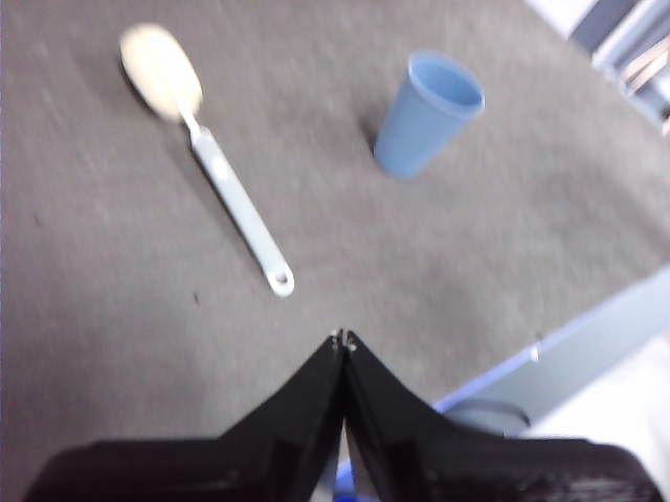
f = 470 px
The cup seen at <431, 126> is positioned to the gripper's right.
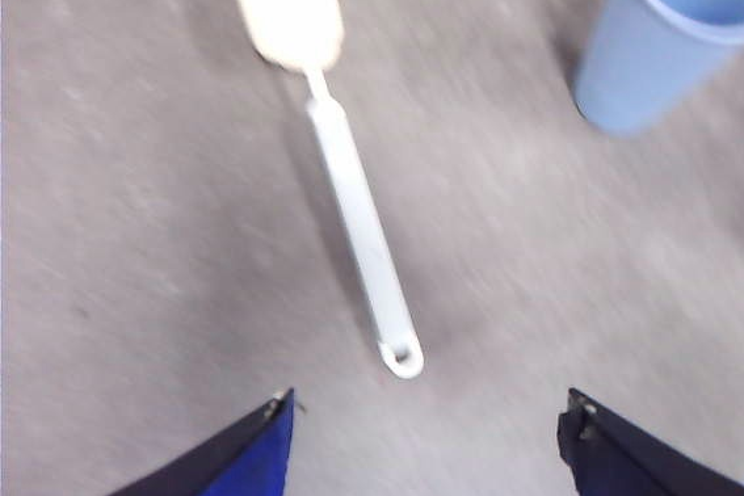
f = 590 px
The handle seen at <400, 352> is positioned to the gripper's left.
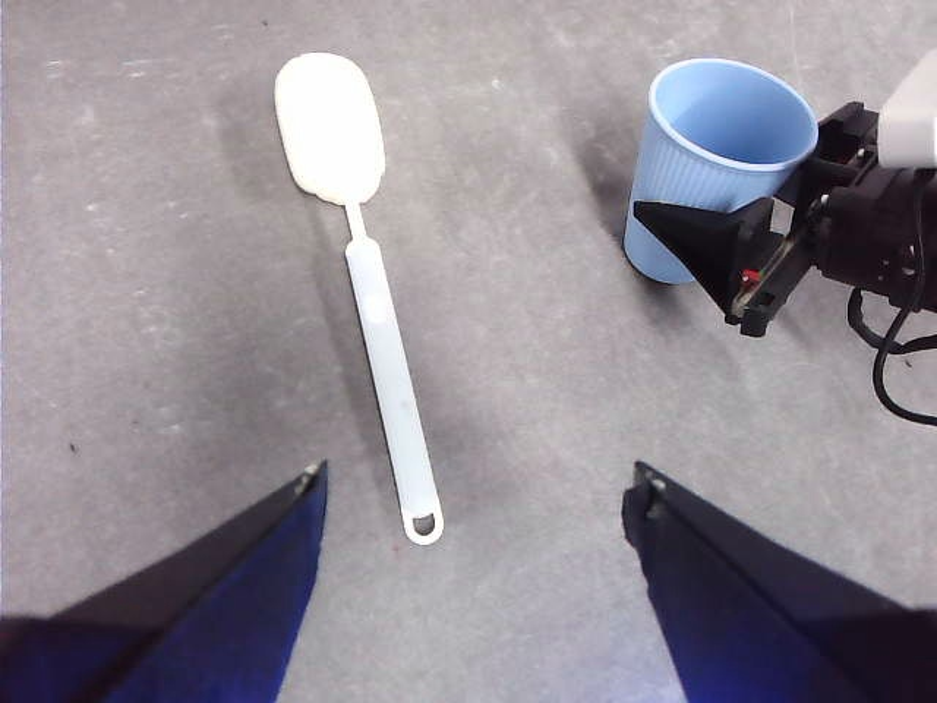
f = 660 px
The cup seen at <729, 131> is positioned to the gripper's right.
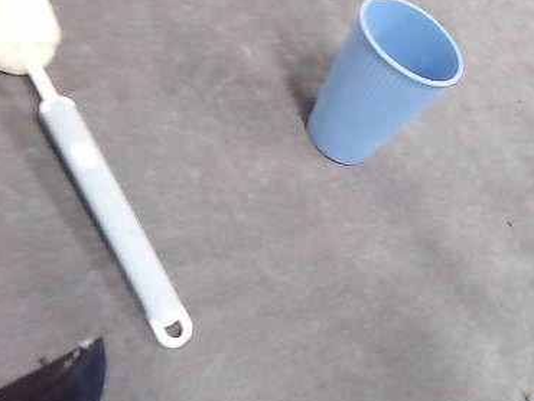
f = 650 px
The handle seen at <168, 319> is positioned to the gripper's left.
